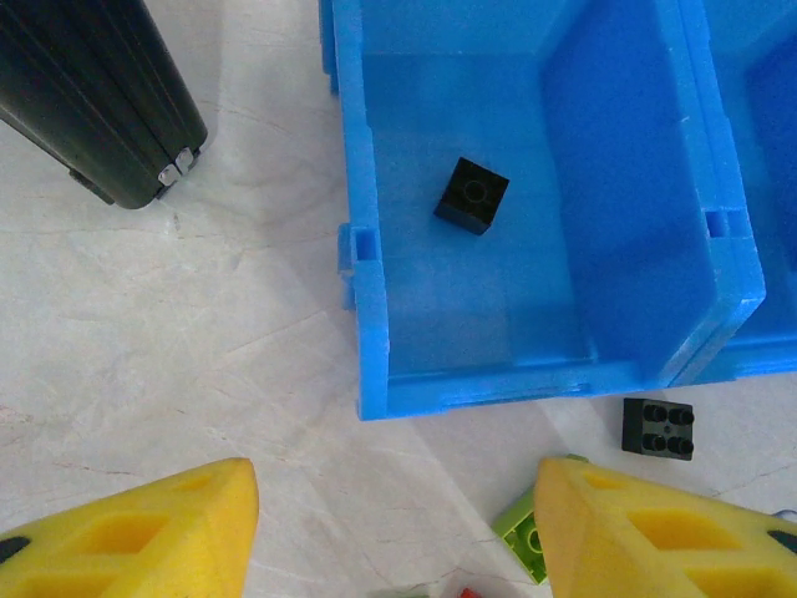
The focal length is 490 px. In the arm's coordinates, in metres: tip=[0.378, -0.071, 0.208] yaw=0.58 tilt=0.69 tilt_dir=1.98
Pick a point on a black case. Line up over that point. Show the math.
Black case: at (92, 87)
Where the gripper would land: (348, 437)
Gap right in the picture ≈ -0.103 m
Gap up in the picture ≈ 0.133 m
Picture right, in the arm's axes = (cos(yaw), sin(yaw)) = (cos(0.58), sin(0.58)) = (0.836, 0.548)
Picture up, in the arm's axes = (-sin(yaw), cos(yaw)) = (-0.548, 0.836)
Move = gap right · picture right + gap up · picture up = -0.103 · (0.836, 0.548) + 0.133 · (-0.548, 0.836) = (-0.159, 0.055) m
Target = tip + move = (0.378, -0.071) + (-0.159, 0.055) = (0.219, -0.016) m
Distance to move = √((-0.159)² + 0.055²) = 0.168 m
Lined up to begin with (within 0.02 m)? 0.168 ≥ 0.02, so no
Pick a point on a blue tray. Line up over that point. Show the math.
Blue tray: at (613, 277)
Where the gripper would land: (348, 437)
Gap right in the picture ≈ 0.137 m
Gap up in the picture ≈ 0.081 m
Picture right, in the arm's axes = (cos(yaw), sin(yaw)) = (cos(0.58), sin(0.58)) = (0.836, 0.548)
Picture up, in the arm's axes = (-sin(yaw), cos(yaw)) = (-0.548, 0.836)
Move = gap right · picture right + gap up · picture up = 0.137 · (0.836, 0.548) + 0.081 · (-0.548, 0.836) = (0.070, 0.143) m
Target = tip + move = (0.378, -0.071) + (0.070, 0.143) = (0.448, 0.072) m
Distance to move = √(0.070² + 0.143²) = 0.159 m
Lined up to begin with (within 0.02 m)? 0.159 ≥ 0.02, so no
